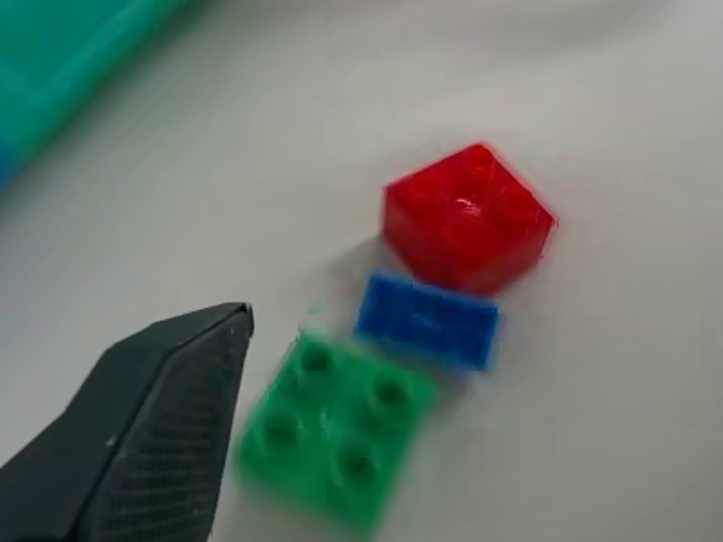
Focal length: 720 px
Q: What's the z-distance of point 491,433 from the camera?
A. 0.54 m
B. 0.16 m
C. 0.98 m
D. 0.29 m
A: B. 0.16 m
Q: Given point 289,443 and point 395,330, return the one farther from the camera.
A. point 289,443
B. point 395,330
A: B. point 395,330
Q: Work out how far point 31,94 is from the camera's viewpoint.
A. 0.11 m
B. 0.27 m
C. 0.17 m
A: C. 0.17 m
Q: Looking at this photo, what's the depth of point 202,337?
A. 0.09 m
B. 0.13 m
C. 0.21 m
A: A. 0.09 m
Q: At what distance from the camera does point 473,287 appear?
A. 0.26 m
B. 0.12 m
C. 0.17 m
D. 0.39 m
A: C. 0.17 m
Q: Are the camera and point 379,276 separated by more than 0.3 m?
A. Yes
B. No
A: B. No
Q: Point 379,276 is how far from point 202,337?
A. 0.04 m
B. 0.08 m
A: B. 0.08 m
